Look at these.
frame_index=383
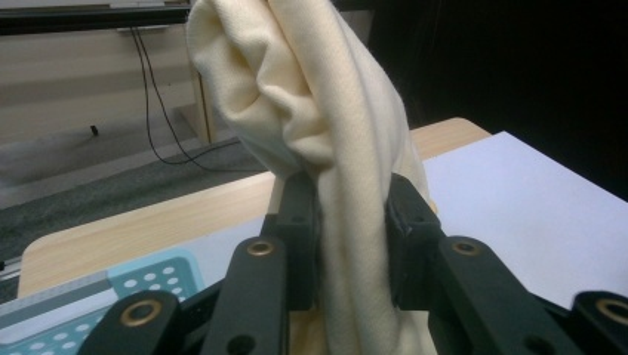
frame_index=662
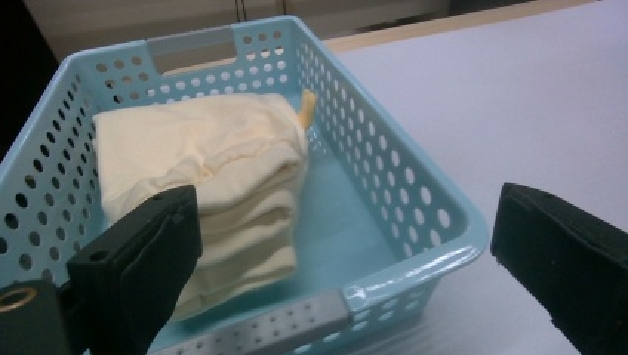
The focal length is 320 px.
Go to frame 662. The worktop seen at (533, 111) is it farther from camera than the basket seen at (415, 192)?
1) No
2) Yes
2)
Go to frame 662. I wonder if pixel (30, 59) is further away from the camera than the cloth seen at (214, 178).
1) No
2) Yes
2)
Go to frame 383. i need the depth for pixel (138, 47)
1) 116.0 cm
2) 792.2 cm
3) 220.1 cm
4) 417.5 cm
1)
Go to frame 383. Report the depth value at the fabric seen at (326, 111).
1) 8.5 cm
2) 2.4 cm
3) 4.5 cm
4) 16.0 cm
1)
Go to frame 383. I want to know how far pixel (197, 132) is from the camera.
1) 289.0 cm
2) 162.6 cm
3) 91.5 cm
2)
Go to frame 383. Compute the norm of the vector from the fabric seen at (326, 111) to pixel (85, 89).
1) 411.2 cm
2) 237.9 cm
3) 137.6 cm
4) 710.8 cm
3)
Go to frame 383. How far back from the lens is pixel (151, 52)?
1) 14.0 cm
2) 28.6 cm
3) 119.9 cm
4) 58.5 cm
3)
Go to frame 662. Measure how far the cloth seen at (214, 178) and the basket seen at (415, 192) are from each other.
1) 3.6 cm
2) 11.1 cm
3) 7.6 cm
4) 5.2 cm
2)
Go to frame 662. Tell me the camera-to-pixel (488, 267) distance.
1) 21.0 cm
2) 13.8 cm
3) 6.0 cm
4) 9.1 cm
1)
